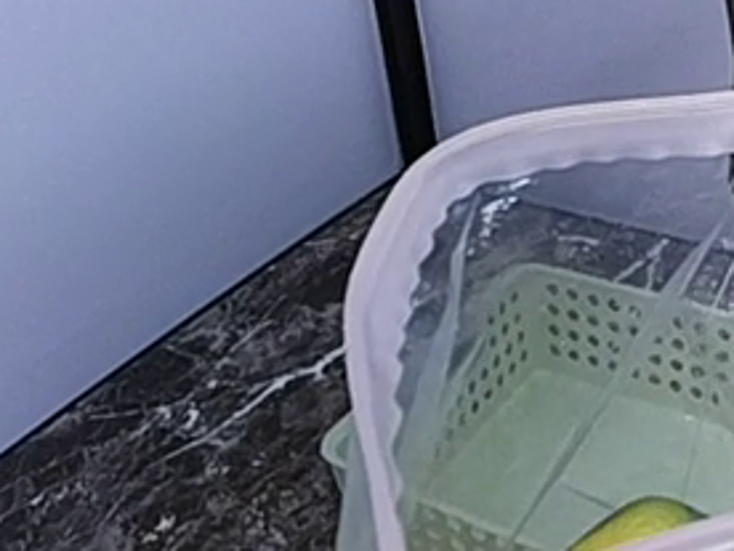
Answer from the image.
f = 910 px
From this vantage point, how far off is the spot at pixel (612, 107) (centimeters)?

approx. 20.6 cm

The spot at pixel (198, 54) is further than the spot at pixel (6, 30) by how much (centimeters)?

approx. 13.3 cm

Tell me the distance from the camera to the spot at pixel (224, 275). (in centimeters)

approx. 82.3 cm

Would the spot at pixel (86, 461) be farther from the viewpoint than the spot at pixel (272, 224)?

no

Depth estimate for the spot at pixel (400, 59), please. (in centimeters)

approx. 92.1 cm

